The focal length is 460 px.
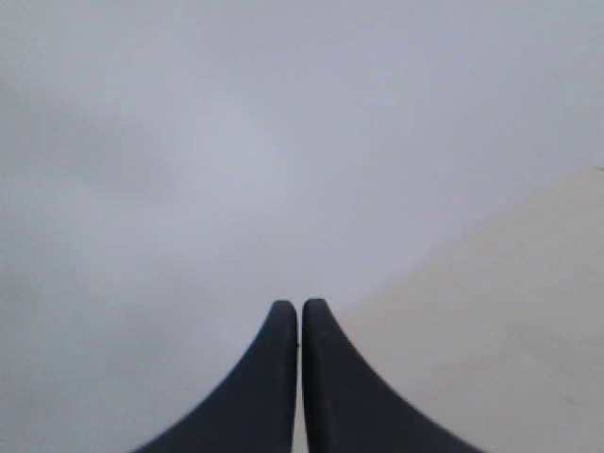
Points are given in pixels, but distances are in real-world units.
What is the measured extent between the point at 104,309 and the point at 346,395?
62.7 cm

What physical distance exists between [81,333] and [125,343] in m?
0.057

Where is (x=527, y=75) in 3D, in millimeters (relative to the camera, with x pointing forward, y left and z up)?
(665, -321, 187)

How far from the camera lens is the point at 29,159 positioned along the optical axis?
562mm

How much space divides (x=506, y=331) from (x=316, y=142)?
13.29 inches

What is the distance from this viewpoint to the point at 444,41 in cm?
64.5

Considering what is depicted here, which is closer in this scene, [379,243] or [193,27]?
[193,27]

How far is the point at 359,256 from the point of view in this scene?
70.3cm

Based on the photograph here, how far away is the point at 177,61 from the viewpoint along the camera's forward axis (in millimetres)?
573

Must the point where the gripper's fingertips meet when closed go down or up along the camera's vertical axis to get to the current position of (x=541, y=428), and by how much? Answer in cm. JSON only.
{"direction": "down", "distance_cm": 13.2}

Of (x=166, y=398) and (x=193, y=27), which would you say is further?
(x=166, y=398)

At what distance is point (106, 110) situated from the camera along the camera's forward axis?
1.852 ft

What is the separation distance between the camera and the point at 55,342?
0.628 m

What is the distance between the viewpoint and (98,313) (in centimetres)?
63.0

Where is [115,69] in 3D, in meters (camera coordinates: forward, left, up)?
(0.555, 0.219, 0.164)

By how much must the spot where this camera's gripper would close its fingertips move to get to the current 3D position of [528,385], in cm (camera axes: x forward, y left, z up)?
(27.1, -18.9, -11.4)

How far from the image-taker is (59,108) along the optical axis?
553 millimetres

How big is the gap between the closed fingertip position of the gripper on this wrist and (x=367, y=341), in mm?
486

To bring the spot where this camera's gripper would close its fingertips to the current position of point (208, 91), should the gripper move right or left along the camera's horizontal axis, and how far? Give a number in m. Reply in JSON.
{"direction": "left", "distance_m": 0.120}

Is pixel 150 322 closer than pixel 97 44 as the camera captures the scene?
No

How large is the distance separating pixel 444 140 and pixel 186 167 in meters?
0.368

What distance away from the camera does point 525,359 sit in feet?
1.374

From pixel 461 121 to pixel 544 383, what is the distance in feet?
1.303

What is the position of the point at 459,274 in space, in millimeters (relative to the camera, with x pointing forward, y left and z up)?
(603, -205, -86)

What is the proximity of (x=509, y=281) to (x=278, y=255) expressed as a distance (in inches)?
12.22
